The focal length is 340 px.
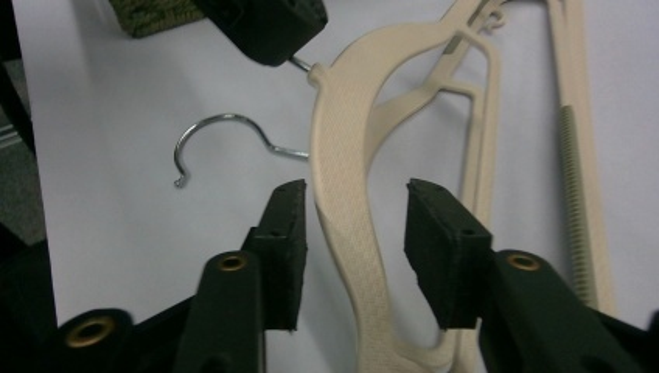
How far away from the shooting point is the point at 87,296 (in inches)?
5.36

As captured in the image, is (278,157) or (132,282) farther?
(278,157)

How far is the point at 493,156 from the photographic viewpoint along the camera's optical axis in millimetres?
171

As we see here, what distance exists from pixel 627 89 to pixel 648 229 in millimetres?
96

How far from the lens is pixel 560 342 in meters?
0.048

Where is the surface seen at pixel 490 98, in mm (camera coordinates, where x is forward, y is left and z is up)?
(193, -93, 50)

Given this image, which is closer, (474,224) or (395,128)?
(474,224)

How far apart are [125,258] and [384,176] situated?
123 millimetres

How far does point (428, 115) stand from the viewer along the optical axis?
188mm

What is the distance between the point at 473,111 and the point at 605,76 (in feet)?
0.300

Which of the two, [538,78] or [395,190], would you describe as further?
[538,78]

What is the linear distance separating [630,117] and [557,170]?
63mm

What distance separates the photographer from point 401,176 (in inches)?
6.54

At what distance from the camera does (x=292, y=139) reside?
0.180 m

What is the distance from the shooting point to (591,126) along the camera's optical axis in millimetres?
181

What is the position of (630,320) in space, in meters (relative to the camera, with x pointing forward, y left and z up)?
(0.128, -0.115, -0.051)

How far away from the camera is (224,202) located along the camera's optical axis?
159mm

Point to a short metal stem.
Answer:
[302, 64]
